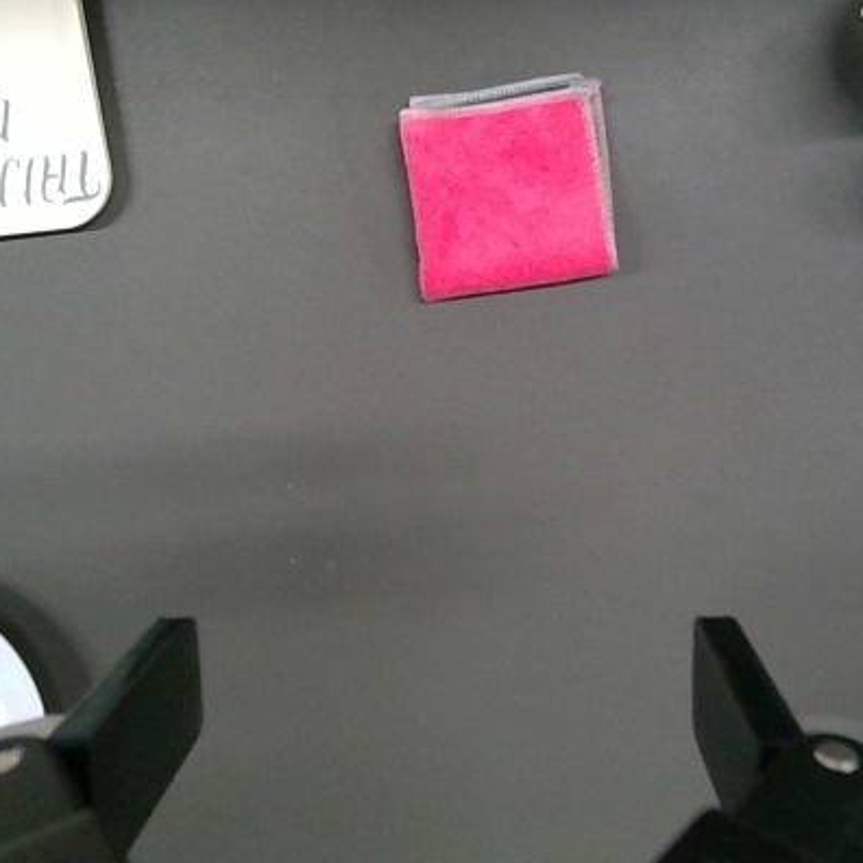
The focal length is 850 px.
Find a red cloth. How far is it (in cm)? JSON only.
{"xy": [506, 173], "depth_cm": 50.9}
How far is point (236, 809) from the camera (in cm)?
60.8
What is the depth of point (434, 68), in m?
0.52
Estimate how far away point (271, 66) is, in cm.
52.1
